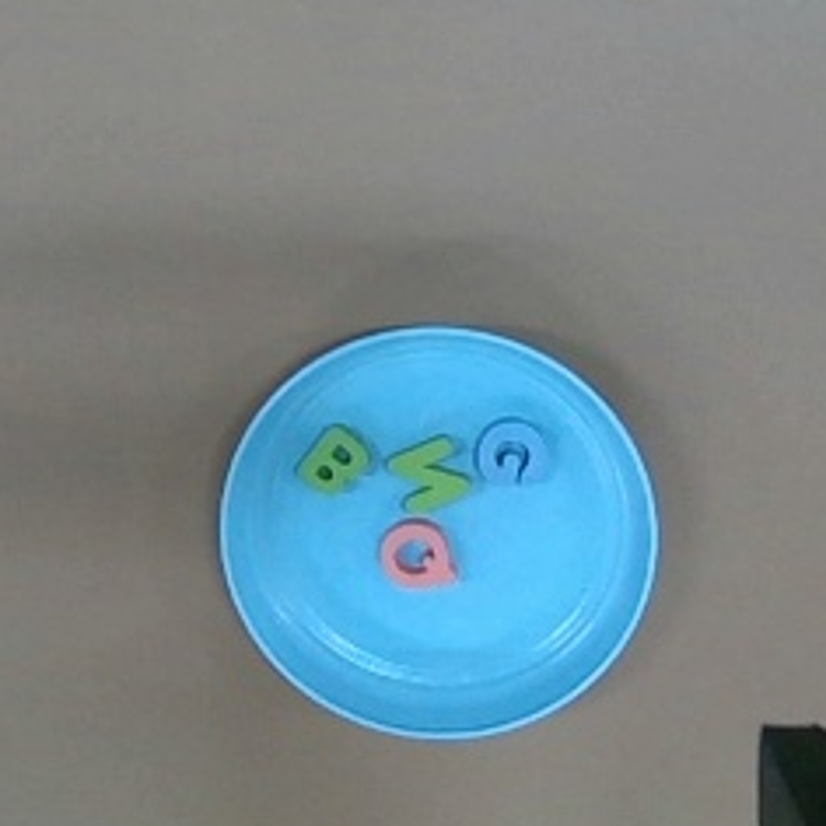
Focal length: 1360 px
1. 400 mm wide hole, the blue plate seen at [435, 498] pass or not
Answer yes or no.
yes
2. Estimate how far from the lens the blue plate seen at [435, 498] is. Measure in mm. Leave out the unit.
624
